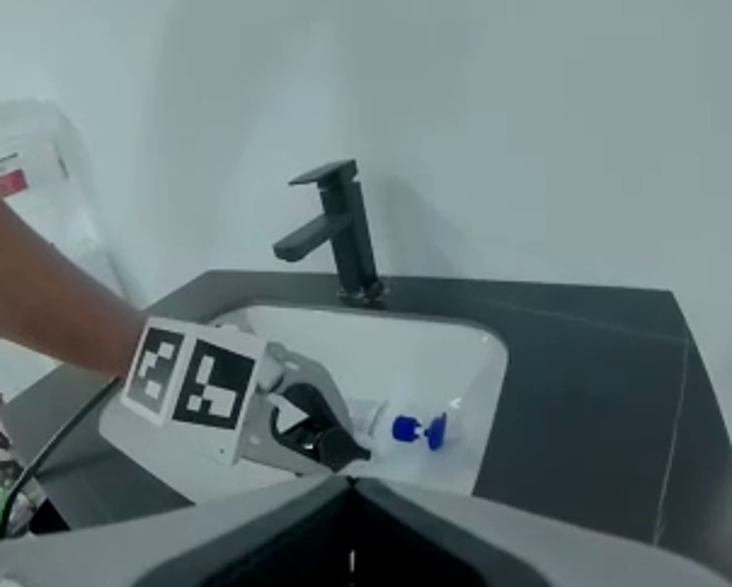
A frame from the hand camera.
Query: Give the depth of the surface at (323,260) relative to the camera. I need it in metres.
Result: 0.601 metres, roughly.
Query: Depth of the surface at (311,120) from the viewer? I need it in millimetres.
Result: Around 487 millimetres.
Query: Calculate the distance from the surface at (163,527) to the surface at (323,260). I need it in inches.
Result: Around 21.5 inches.
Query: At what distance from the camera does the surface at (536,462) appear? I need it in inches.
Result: Roughly 9.2 inches from the viewpoint.
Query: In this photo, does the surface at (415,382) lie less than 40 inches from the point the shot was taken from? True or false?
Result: true
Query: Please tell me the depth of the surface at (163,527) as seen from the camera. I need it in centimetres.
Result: Close to 6.6 centimetres.
